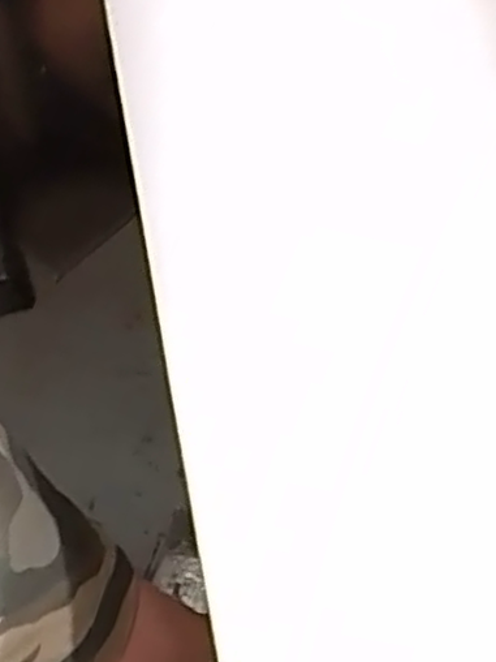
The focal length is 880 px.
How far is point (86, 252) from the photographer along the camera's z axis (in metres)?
1.325

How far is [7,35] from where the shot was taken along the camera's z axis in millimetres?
1283

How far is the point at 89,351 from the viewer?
4.173ft

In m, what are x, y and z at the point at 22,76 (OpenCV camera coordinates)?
(-0.338, -0.379, 1.322)

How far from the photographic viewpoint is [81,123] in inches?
49.92

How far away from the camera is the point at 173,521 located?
3.596ft

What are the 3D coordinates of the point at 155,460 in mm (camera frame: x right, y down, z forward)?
(-122, 170, 1137)

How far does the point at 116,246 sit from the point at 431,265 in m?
0.703

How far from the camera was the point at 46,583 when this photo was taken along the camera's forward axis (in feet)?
1.371

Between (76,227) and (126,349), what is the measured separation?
223mm

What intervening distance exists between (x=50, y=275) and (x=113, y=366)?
0.173 m

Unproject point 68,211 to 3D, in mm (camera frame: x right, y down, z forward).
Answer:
(-277, -181, 1345)

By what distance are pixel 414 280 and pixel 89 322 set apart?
72.2 cm

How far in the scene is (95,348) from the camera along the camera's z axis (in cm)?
127.2

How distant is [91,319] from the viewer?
127.4 cm

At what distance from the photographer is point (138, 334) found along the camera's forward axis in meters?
1.246

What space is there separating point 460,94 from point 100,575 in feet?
1.166
